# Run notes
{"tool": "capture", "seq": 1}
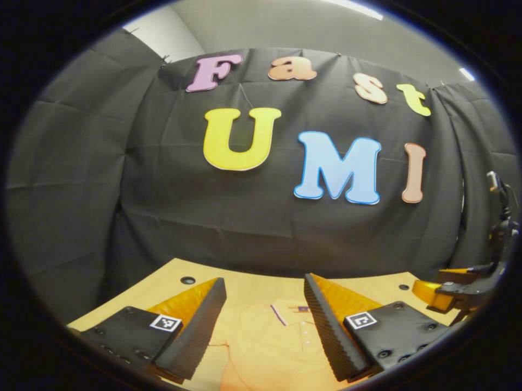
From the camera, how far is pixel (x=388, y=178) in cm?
63.9

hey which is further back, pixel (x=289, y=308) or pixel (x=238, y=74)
pixel (x=238, y=74)

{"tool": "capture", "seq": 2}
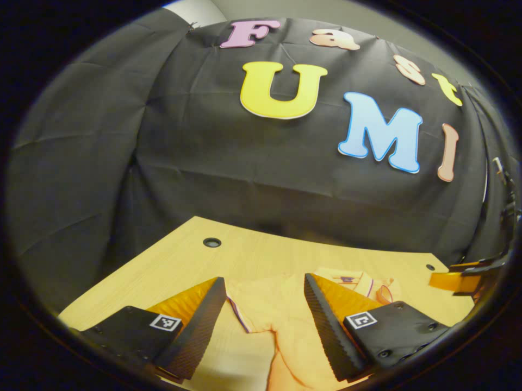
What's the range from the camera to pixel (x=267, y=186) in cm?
66.8

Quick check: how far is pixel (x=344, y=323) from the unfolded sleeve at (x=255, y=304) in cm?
29.3

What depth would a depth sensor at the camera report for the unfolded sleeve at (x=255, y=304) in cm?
28.8

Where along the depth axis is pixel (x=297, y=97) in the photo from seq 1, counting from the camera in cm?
71.3

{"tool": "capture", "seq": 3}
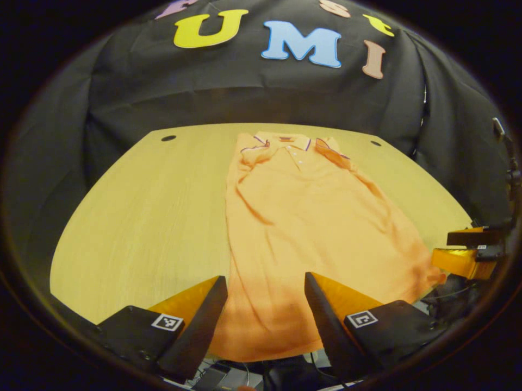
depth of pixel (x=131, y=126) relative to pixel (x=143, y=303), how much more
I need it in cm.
51.4

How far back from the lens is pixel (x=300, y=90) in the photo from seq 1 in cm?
70.8

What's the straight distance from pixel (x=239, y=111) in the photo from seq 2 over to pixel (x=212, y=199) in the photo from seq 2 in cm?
43.2

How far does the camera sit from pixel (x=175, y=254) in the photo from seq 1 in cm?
76.5

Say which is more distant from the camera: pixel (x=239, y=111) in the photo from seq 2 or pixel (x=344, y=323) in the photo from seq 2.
pixel (x=239, y=111) in the photo from seq 2

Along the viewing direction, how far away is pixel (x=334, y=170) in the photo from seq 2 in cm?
61.1

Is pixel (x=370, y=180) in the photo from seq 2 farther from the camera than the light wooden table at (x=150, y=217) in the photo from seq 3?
yep

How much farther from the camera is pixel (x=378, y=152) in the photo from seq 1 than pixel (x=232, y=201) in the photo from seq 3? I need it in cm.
35.3

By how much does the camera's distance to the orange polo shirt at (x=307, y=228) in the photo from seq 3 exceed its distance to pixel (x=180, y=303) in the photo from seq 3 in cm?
16.7

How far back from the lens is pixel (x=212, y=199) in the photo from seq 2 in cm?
71.9

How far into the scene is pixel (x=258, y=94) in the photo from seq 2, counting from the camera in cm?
61.4

